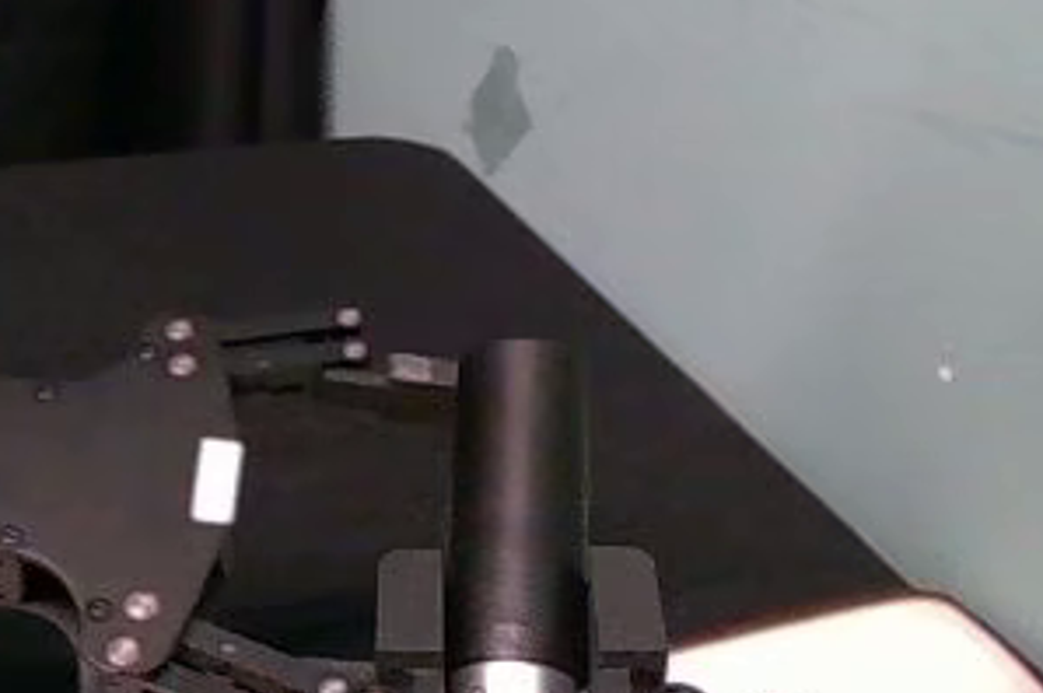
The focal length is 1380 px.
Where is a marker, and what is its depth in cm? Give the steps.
Pixel: (519, 491)
Edges: (445, 605), (585, 609)
Size in the image = √((585 - 445)² + (609 - 605)²) = 140 px
True size ≈ 1.6 cm
Depth = focal length · true size / size in the image = 1380 · 1.6 / 140 = 15.8 cm
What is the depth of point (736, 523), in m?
0.508
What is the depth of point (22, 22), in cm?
91.4
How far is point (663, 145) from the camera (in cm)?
61.9
